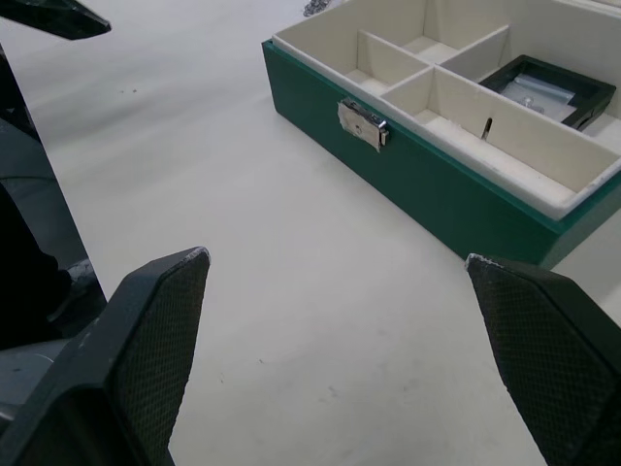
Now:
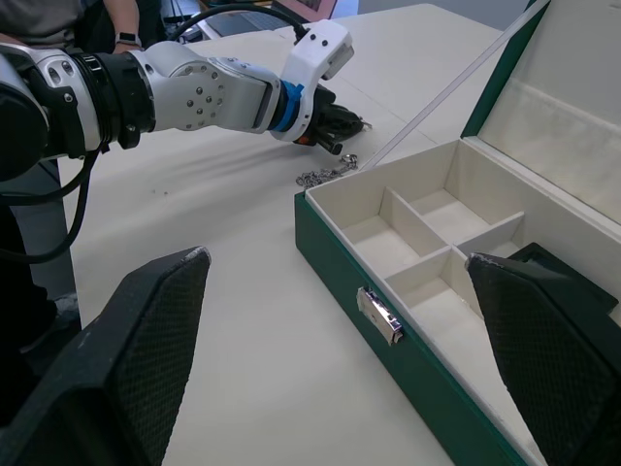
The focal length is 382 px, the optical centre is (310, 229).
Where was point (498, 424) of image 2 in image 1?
[495, 177]
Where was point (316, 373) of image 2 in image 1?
[311, 209]
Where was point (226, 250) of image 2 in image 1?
[204, 126]
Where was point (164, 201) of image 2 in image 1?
[133, 97]
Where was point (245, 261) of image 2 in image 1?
[225, 131]
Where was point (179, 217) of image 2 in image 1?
[151, 108]
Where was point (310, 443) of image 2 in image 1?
[313, 265]
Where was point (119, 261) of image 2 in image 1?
[97, 154]
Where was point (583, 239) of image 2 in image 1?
[575, 30]
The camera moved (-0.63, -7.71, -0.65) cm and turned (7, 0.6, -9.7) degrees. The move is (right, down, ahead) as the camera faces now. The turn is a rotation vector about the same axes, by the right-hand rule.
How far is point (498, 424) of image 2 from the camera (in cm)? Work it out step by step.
Match in image 1: (495, 177)
Lens distortion: small
Without the rotation = (495, 177) rotated by (-7, -0.6, 9.7) degrees = (491, 255)
Shift in y = 255 − 424 = -169 px
Pixels from centre = 255 − 229 = 26 px
Depth = (focal length × move down − pixels from centre × move ahead) ÷ shift = (382 × (-7.71) − 26 × (-0.65)) ÷ (-169) = (-2945.22 − (-16.9)) ÷ (-169) = -2928.32 ÷ (-169) = 17.3 cm
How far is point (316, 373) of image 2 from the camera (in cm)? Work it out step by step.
Match in image 1: (311, 209)
Lens distortion: small
Without the rotation = (311, 209) rotated by (-7, -0.6, 9.7) degrees = (306, 256)
Shift in y = 256 − 373 = -117 px
Pixels from centre = 256 − 229 = 27 px
Depth = (focal length × move down − pixels from centre × move ahead) ÷ shift = (382 × (-7.71) − 27 × (-0.65)) ÷ (-117) = (-2945.22 − (-17.55)) ÷ (-117) = -2927.67 ÷ (-117) = 25.0 cm
